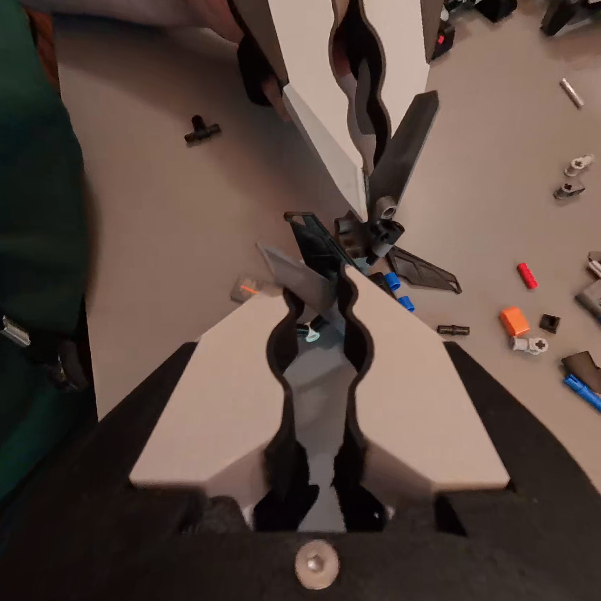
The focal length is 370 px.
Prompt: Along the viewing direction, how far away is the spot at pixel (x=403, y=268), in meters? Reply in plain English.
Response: The spot at pixel (x=403, y=268) has a depth from the camera of 0.212 meters.

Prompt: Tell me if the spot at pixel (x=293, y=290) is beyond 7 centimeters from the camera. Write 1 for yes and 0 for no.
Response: 1

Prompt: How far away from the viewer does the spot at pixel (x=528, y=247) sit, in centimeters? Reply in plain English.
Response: In this image, the depth of the spot at pixel (x=528, y=247) is roughly 20.9 centimeters.

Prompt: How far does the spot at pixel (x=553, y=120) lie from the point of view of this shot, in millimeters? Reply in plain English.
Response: The distance between the lens and the spot at pixel (x=553, y=120) is 234 millimeters.

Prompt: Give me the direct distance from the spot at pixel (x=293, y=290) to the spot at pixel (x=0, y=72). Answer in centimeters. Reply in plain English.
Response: The distance separating the spot at pixel (x=293, y=290) and the spot at pixel (x=0, y=72) is roughly 18.6 centimeters.

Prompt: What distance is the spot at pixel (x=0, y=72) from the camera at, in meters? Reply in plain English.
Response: From where the picture was taken, the spot at pixel (x=0, y=72) is about 0.188 meters away.

